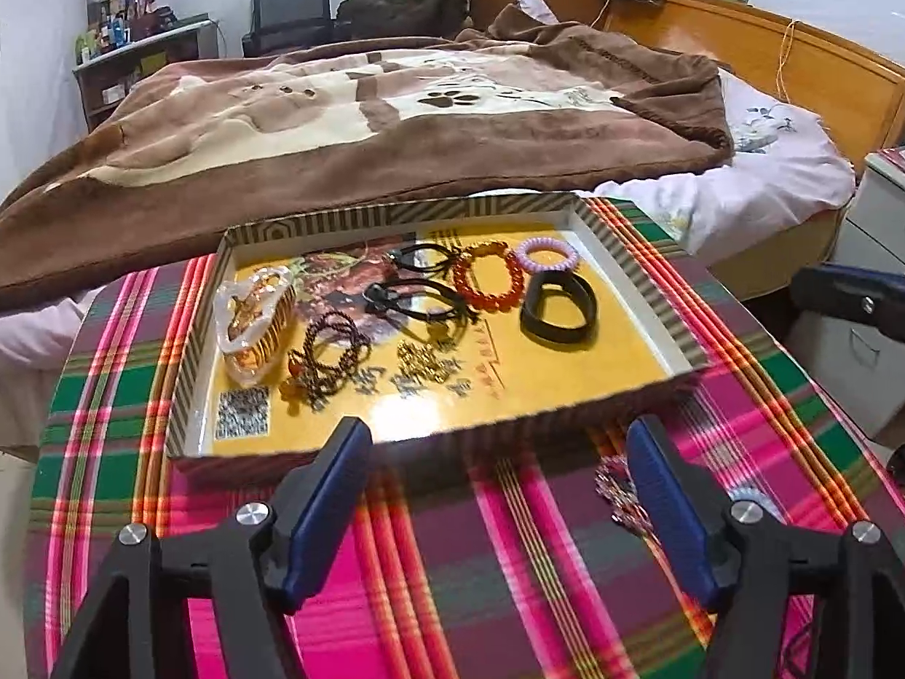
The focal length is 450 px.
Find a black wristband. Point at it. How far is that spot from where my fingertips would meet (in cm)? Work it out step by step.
Where the fingertips would meet: at (502, 421), depth ≈ 13.1 cm
Black wristband: at (574, 285), depth ≈ 34.3 cm
Forward = object depth − fingertip depth = 34.3 − 13.1 = 21.2 cm
Right of the fingertips ≈ 5.5 cm
Down from the fingertips ≈ -4.9 cm
Total distance = √(forward² + right² + down²) = √(21.2² + 5.5² + (-4.9)²) = 22.4 cm
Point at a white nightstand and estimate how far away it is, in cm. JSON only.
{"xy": [853, 368], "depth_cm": 84.7}
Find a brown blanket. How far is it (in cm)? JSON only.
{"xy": [210, 148], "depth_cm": 61.4}
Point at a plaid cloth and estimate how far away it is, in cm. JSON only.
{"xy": [485, 602], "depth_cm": 17.9}
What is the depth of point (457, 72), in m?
1.171
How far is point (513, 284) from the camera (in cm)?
35.0
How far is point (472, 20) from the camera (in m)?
2.216
